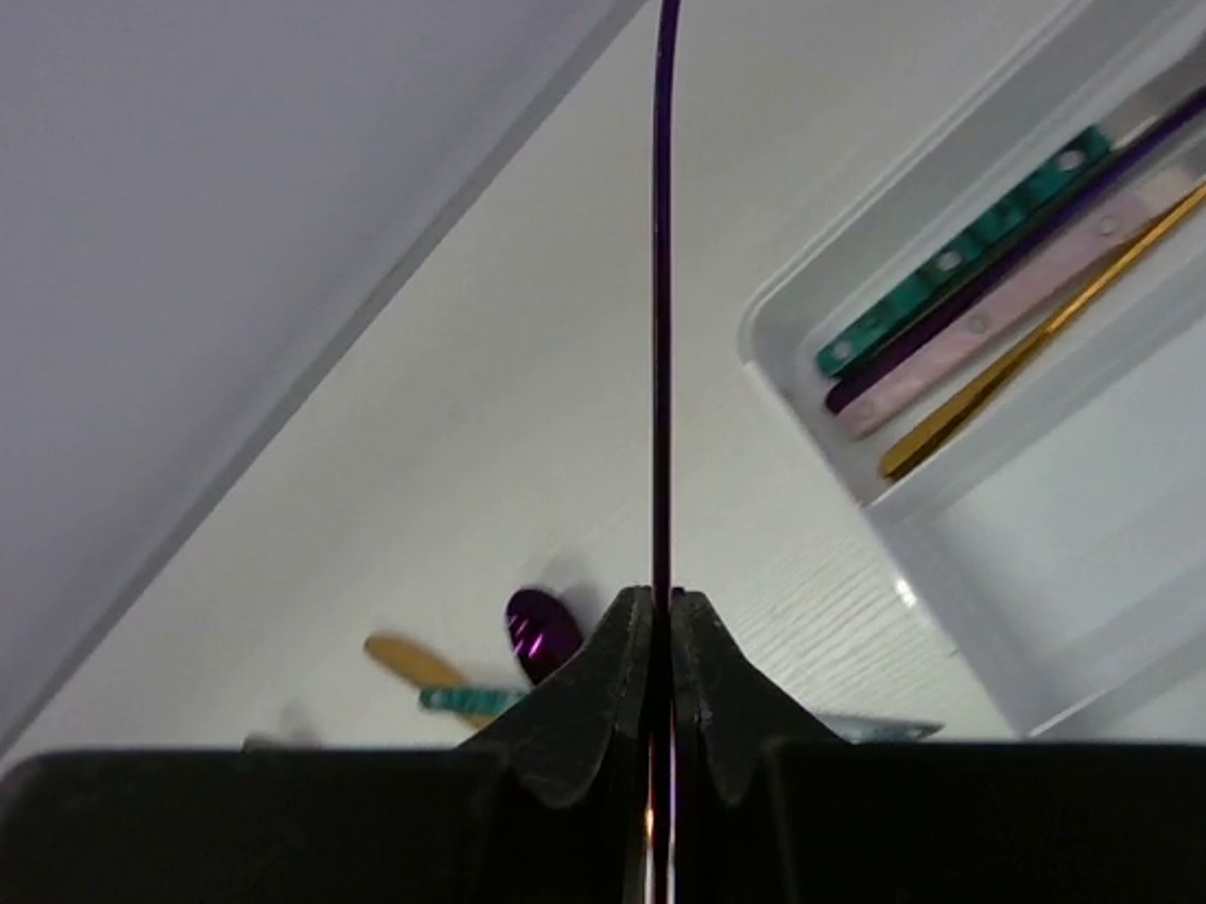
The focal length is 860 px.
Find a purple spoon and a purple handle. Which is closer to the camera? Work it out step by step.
Purple spoon: pixel (545, 634), depth ≈ 35.3 cm
Purple handle: pixel (1073, 208), depth ≈ 26.6 cm
Compare the depths: 26.6 < 35.3
Closer: purple handle
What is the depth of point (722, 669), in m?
0.102
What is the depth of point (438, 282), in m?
0.453
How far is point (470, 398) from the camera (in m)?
0.426
